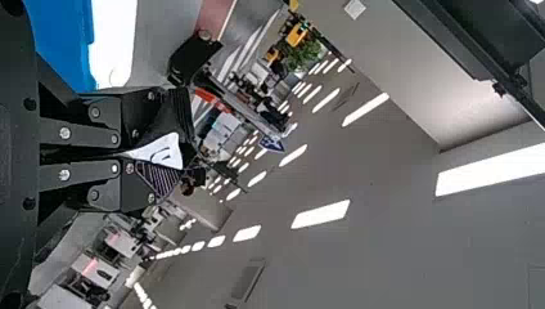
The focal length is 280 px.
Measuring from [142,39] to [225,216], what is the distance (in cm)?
558.2

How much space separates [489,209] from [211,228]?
20.311ft

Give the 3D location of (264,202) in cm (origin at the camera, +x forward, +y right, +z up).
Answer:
(594.5, -18.5, -105.1)

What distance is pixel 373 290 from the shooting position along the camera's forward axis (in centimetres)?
222.3

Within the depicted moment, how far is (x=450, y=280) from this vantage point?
1.77 m

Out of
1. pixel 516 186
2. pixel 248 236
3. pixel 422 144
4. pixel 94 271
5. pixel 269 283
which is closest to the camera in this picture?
pixel 516 186

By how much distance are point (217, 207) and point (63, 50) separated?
7.15 m

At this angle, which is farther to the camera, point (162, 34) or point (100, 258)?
point (100, 258)

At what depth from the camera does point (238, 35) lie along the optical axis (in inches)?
189.19

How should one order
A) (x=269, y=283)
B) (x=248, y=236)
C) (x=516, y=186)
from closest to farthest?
(x=516, y=186) → (x=269, y=283) → (x=248, y=236)

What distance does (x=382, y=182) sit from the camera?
313.0 centimetres

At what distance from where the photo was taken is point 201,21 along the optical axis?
3.06m

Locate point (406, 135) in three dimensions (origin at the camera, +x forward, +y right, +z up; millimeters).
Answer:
(3373, 1630, 215)

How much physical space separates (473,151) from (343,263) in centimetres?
154.6

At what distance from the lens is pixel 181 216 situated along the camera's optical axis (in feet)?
26.38

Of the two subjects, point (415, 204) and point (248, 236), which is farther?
point (248, 236)

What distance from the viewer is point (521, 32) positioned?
4.028 ft

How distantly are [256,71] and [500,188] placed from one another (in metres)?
8.62

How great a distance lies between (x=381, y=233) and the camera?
8.494 feet

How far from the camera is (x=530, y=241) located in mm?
1552

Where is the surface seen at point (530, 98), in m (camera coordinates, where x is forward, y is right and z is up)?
(1.308, 1.220, 0.261)

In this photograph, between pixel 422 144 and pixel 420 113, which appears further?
pixel 422 144

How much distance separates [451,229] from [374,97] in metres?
3.56
